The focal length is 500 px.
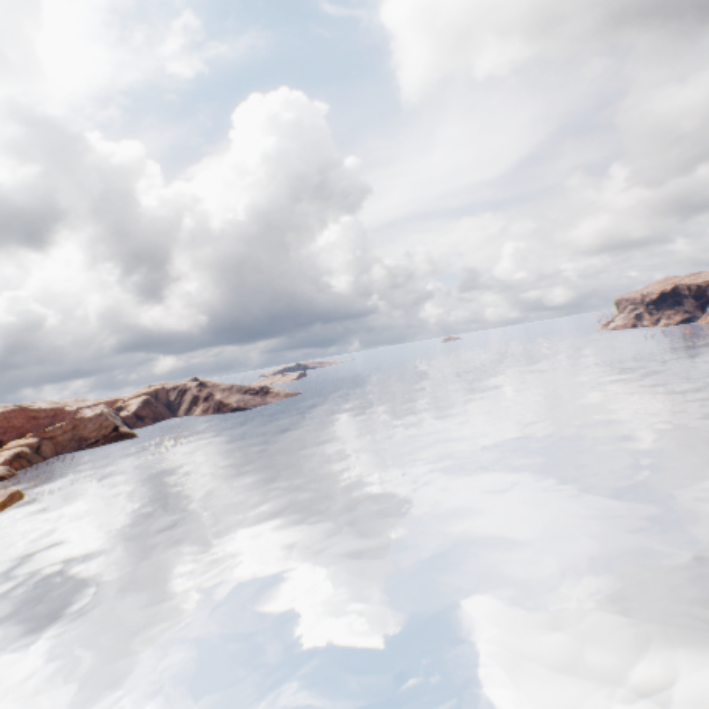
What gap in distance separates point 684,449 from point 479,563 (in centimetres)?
2442

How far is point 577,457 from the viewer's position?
4599cm

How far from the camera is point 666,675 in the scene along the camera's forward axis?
19.4m

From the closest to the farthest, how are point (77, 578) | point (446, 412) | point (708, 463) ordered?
point (77, 578) < point (708, 463) < point (446, 412)

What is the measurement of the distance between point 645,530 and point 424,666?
1642cm

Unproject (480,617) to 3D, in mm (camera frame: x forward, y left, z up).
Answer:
(24282, -5532, -11863)

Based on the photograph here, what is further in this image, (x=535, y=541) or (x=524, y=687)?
(x=535, y=541)

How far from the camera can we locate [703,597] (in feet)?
77.6

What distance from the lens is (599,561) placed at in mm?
27808

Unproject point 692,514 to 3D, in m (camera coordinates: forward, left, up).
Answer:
(31.60, -19.26, -9.14)

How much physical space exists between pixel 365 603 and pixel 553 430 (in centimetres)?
3635

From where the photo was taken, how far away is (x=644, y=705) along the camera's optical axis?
717 inches

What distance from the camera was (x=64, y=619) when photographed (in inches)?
1172

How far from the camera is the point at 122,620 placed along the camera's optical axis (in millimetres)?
28647

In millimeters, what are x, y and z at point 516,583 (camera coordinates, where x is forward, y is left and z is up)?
(26811, -7893, -11367)

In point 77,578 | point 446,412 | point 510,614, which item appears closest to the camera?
point 510,614

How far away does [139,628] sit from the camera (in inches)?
1083

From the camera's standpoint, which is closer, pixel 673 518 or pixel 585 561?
pixel 585 561

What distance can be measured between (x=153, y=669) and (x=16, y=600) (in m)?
17.0

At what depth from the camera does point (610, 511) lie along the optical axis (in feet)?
111

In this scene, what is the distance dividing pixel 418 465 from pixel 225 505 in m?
19.3

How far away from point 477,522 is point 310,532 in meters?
11.9

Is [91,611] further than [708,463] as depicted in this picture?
No
